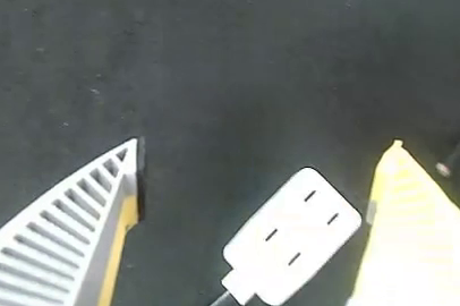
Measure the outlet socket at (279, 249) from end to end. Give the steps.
True size ≈ 6.7 cm
Edge pixels: (233, 296), (337, 191)
Size in the image = sqrt((337 - 233)^2 + (296 - 191)^2) = 148 px
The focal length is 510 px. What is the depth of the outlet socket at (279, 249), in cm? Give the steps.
Depth = focal length * true size / size in the image = 510 * 6.7 / 148 = 23.1 cm
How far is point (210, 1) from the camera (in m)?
0.278
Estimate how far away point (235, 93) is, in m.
0.255
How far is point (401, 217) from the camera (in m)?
0.105
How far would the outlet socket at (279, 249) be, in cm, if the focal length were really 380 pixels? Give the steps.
Depth = focal length * true size / size in the image = 380 * 6.7 / 148 = 17.2 cm
